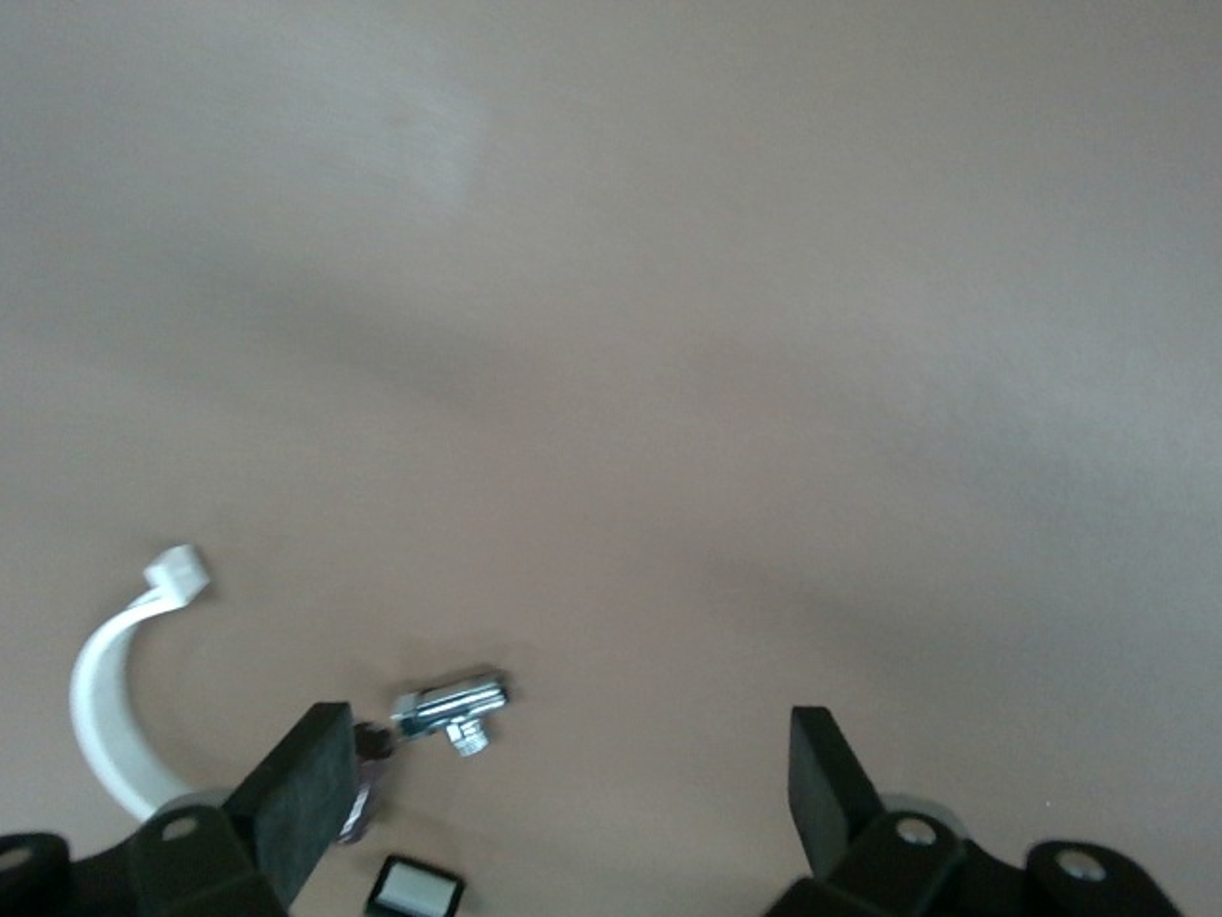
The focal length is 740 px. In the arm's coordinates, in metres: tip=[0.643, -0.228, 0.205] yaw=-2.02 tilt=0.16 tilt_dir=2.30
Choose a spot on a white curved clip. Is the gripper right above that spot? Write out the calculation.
White curved clip: pixel (111, 702)
Spot straight below the gripper: (622, 491)
Gap right in the image: about -0.293 m
Gap up in the image: about -0.125 m
Image right, in the arm's axes = (cos(yaw), sin(yaw)) = (cos(-2.02), sin(-2.02)) = (-0.434, -0.901)
Image up, in the arm's axes = (-sin(yaw), cos(yaw)) = (0.901, -0.434)
Move = gap right * image right + gap up * image up = -0.293 * (-0.434, -0.901) + (-0.125) * (0.901, -0.434) = (0.015, 0.318) m
Target = tip + move = (0.643, -0.228) + (0.015, 0.318) = (0.658, 0.090) m
Length of the move = sqrt(0.015^2 + 0.318^2) = 0.318 m
Lined up (within 0.02 m)? 0.318 >= 0.02, so no
